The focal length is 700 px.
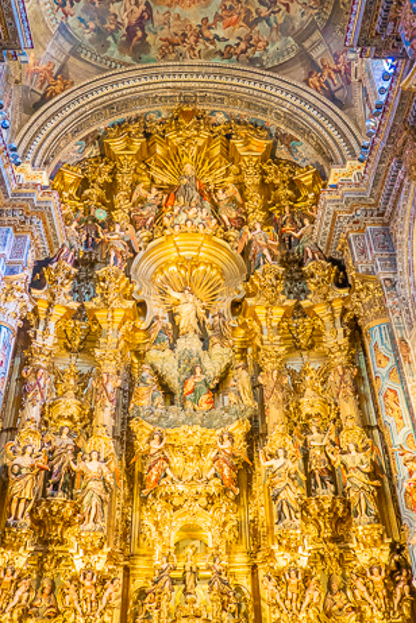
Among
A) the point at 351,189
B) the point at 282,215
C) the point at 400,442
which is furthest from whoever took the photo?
the point at 282,215

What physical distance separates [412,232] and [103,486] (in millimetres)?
6471

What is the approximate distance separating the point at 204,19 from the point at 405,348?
8.30 metres

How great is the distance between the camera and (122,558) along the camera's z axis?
11652mm

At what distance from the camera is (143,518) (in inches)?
473

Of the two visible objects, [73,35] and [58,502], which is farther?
[73,35]

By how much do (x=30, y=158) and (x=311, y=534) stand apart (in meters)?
8.49

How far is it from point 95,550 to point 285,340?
216 inches

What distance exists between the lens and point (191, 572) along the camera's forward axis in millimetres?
11453

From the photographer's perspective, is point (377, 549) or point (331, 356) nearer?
point (377, 549)

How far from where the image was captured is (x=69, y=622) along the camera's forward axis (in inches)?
425

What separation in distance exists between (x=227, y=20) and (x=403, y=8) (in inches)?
252

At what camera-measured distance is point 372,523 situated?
10.7 metres

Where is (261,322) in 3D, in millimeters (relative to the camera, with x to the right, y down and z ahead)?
(1054, 224, 14027)

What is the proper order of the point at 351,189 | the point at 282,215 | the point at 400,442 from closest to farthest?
the point at 400,442 → the point at 351,189 → the point at 282,215

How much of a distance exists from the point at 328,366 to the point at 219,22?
24.9 ft

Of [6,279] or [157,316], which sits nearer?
[6,279]

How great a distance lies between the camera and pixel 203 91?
15518 mm

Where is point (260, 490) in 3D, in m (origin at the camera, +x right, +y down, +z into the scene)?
(0.90, 3.10, 12.34)

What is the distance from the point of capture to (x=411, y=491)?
9.50 m

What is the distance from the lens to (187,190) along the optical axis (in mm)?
15908

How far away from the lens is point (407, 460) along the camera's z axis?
959 centimetres

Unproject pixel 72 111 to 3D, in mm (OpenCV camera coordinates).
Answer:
(-2806, -4147, 14345)
